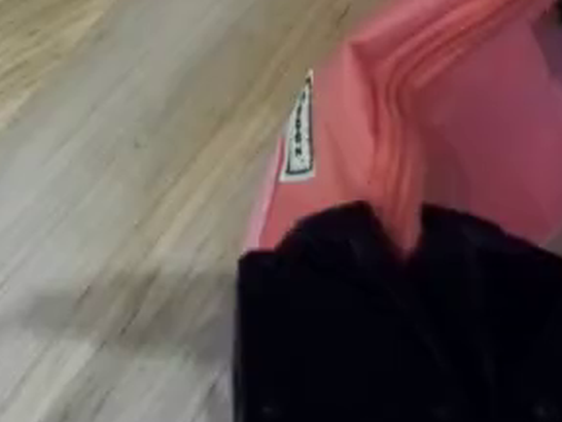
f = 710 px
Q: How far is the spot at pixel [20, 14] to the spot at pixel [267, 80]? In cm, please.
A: ~11.2 cm
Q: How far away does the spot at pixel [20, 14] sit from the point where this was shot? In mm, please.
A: ~296 mm
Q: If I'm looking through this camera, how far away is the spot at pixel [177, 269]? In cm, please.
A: ~27.6 cm
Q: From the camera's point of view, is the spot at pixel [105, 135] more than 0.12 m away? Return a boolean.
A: True
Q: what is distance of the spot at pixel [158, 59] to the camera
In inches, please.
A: ~11.5 in
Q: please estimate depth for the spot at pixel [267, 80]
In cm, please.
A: ~29.2 cm
